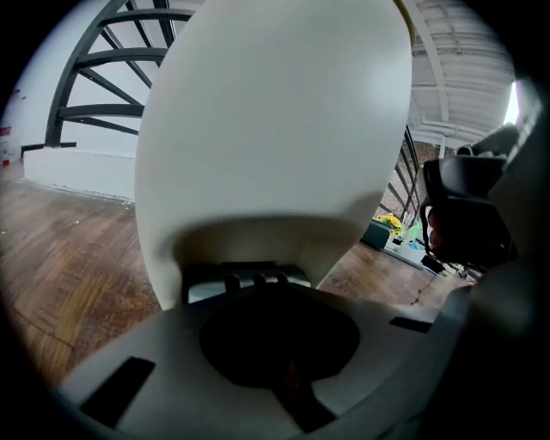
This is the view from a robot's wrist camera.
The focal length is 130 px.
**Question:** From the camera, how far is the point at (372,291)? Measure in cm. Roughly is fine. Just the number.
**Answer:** 20

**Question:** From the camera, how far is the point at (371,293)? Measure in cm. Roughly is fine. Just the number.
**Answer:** 19

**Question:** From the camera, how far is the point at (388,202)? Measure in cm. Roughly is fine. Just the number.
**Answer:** 310

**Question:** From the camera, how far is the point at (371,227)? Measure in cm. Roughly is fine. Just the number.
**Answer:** 50

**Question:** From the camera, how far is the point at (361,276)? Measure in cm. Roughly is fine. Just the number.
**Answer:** 24

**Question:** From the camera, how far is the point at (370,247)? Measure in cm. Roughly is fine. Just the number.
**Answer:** 48

